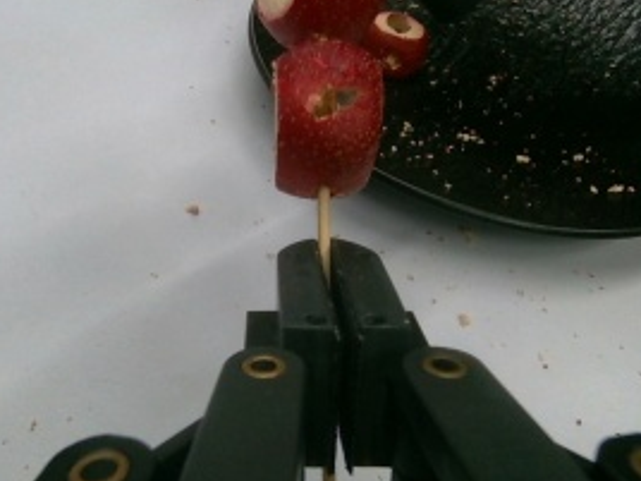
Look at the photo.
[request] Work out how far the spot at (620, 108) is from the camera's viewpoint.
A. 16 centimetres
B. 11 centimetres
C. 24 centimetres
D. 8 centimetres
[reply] C
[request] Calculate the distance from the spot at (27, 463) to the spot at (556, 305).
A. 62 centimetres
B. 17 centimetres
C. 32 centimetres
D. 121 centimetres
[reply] B
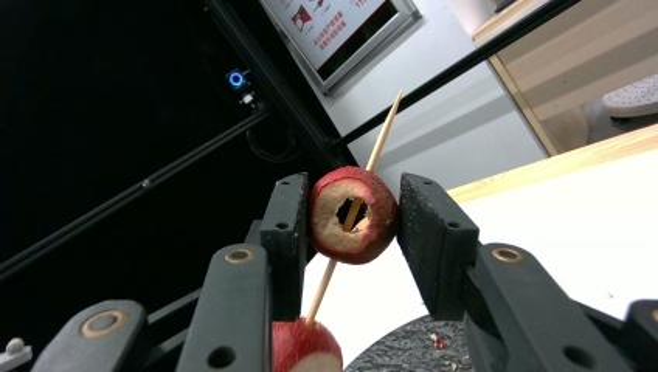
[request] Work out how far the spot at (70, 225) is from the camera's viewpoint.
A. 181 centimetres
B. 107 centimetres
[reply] B
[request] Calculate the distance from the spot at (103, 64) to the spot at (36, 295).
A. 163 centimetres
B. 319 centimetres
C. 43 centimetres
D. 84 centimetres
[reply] D
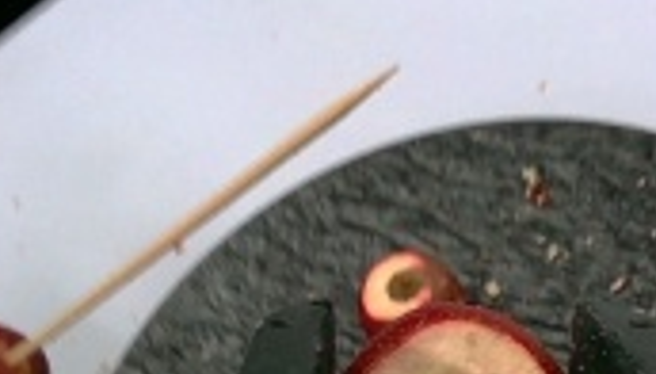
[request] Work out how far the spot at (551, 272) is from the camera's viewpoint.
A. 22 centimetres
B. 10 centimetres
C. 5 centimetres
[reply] A
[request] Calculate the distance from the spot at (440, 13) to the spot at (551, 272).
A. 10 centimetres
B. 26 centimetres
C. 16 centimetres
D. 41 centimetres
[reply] C
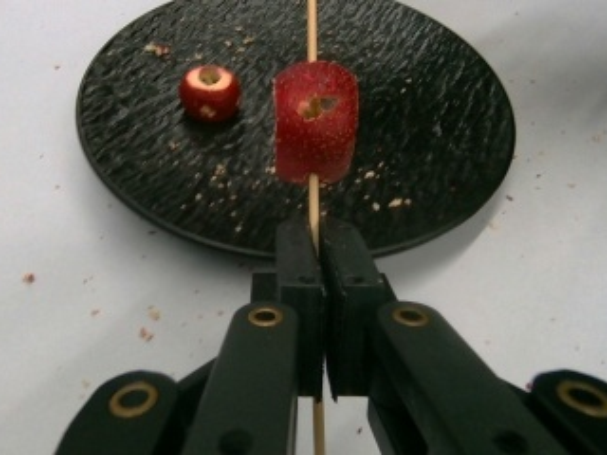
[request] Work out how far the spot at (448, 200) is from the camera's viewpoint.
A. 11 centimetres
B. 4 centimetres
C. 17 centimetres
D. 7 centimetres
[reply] C
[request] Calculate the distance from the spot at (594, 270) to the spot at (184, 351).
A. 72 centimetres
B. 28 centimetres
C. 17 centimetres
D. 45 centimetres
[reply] C
